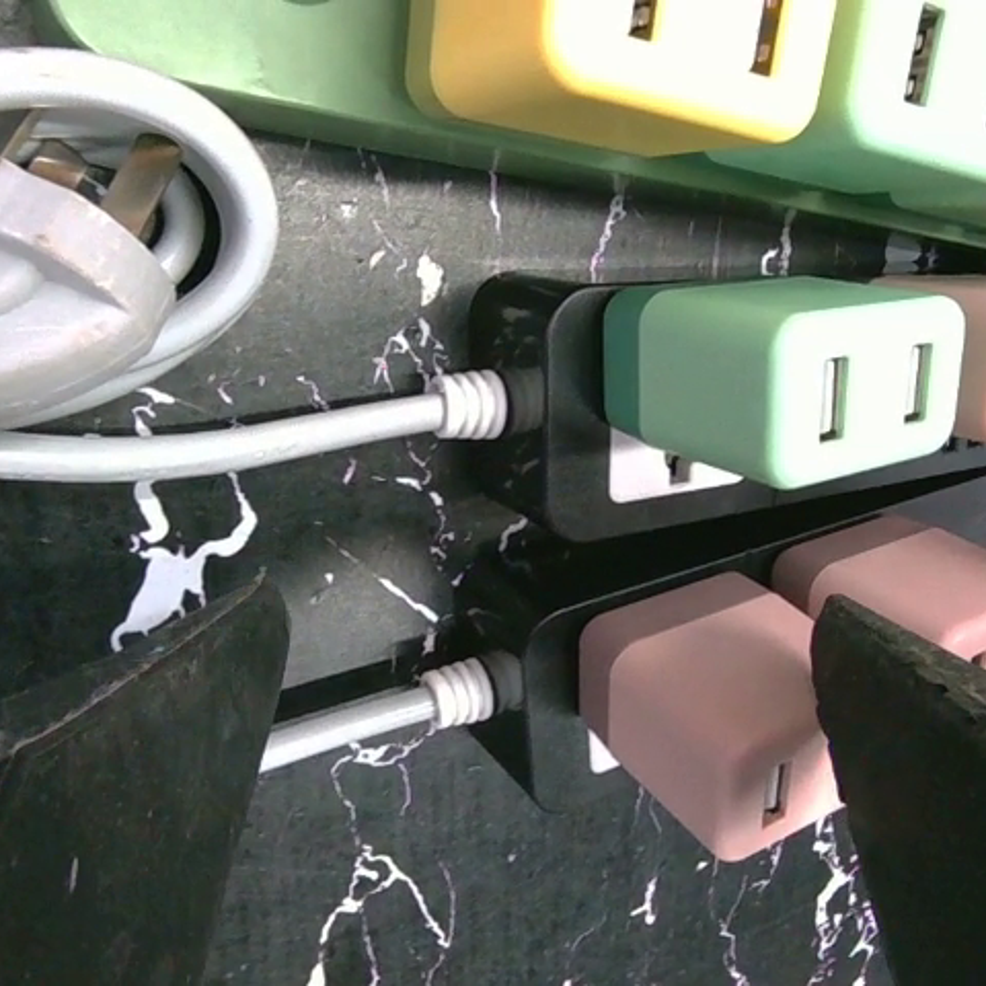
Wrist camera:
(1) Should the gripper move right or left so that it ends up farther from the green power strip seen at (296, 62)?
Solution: right
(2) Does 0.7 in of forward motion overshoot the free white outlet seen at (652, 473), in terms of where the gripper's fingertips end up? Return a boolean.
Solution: false
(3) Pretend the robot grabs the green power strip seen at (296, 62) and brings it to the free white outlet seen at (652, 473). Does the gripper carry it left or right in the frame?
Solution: right
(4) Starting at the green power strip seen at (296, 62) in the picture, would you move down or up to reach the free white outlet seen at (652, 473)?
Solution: down
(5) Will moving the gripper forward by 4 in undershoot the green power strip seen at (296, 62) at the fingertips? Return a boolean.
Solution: false
